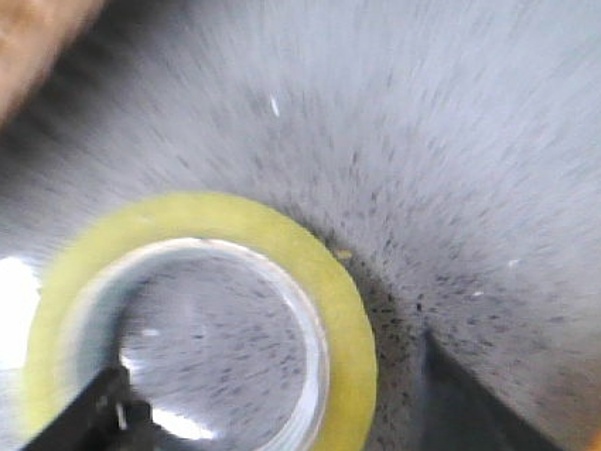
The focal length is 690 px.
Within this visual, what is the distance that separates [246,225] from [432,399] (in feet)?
0.388

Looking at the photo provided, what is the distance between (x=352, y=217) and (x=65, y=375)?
0.118 m

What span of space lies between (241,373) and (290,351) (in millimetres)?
20

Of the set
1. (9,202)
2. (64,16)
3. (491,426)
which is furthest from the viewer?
(9,202)

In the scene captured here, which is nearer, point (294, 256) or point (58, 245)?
point (294, 256)

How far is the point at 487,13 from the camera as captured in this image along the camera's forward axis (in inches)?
10.83

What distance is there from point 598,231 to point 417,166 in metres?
0.072

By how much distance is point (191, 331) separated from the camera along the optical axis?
0.256 meters

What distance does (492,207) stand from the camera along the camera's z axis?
26.9 cm

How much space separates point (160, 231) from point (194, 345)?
6.2 cm

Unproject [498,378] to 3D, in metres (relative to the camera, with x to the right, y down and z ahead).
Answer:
(0.073, 0.057, 0.264)

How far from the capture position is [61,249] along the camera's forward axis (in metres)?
0.254

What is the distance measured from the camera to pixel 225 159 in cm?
26.2

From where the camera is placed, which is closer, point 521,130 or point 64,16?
point 64,16

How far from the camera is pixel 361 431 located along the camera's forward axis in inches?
8.36

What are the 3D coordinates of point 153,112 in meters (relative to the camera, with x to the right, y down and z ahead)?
(-0.056, -0.043, 0.261)

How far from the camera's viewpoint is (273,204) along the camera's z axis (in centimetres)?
26.2

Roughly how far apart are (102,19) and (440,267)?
159 millimetres

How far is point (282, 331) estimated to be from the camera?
25.9 cm

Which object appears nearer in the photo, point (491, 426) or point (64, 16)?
point (491, 426)

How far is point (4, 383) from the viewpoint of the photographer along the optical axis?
0.248 meters

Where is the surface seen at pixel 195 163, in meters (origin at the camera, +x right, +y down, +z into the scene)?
(-0.040, -0.024, 0.261)

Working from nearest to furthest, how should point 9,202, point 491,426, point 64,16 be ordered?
point 491,426
point 64,16
point 9,202
